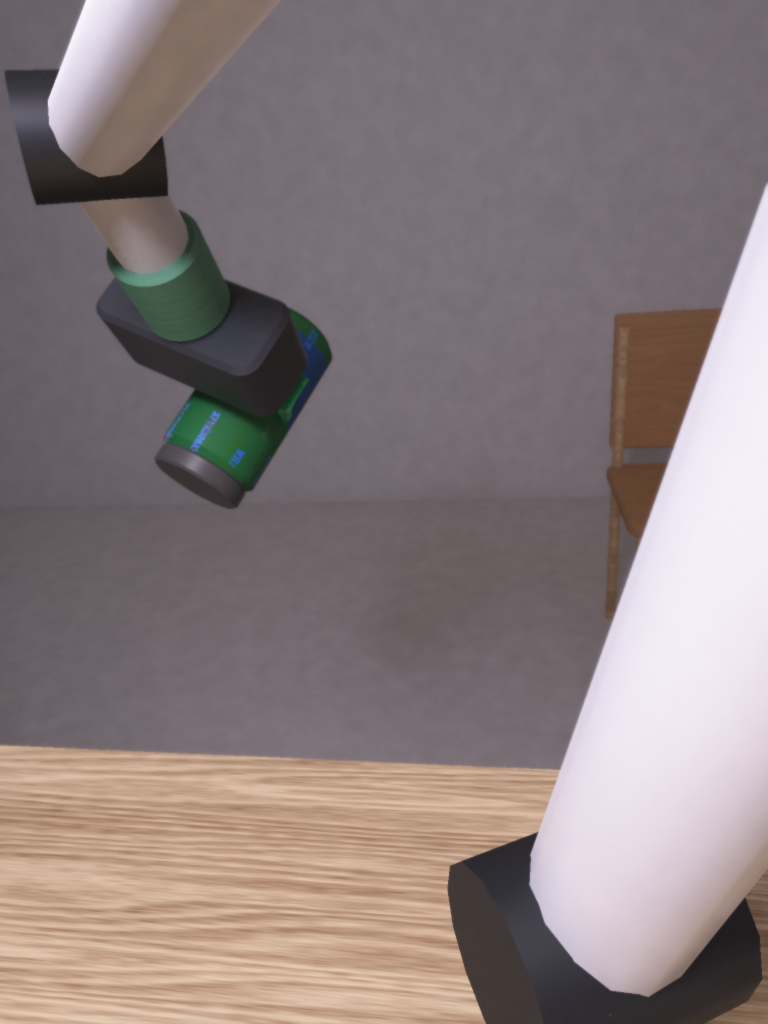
Is the surface at x=186, y=218 farther from the camera than the surface at x=157, y=506? True or false?
False

is the surface at x=583, y=945 behind the surface at x=201, y=165 depth-wise
True or false?
False

The surface at x=157, y=506 and the surface at x=745, y=409: distance? Use a full sentence.
The straight-line distance between the surface at x=157, y=506 and the surface at x=745, y=409 is 10.9 ft.

